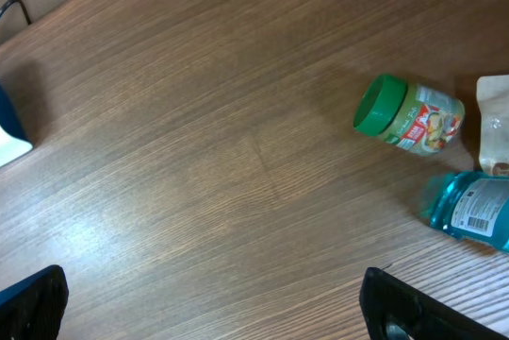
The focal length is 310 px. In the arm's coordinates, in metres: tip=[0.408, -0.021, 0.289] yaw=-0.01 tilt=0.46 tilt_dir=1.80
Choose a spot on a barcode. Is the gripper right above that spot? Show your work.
Barcode: pixel (477, 223)
Going straight down, the gripper lands at: (242, 201)
Offset right in the image ≈ 0.226 m
Offset up in the image ≈ -0.010 m
Image right, in the arm's axes = (cos(yaw), sin(yaw)) = (cos(-0.01), sin(-0.01)) = (1.000, -0.010)
Image up, in the arm's axes = (-sin(yaw), cos(yaw)) = (0.010, 1.000)
Move = offset right × image right + offset up × image up = 0.226 × (1.000, -0.010) + (-0.010) × (0.010, 1.000) = (0.226, -0.012) m
Target = tip + move = (0.408, -0.021) + (0.226, -0.012) = (0.634, -0.033) m
Length of the move = √(0.226² + (-0.012)²) = 0.226 m
Lined up (within 0.02 m)? 0.226 ≥ 0.02, so no
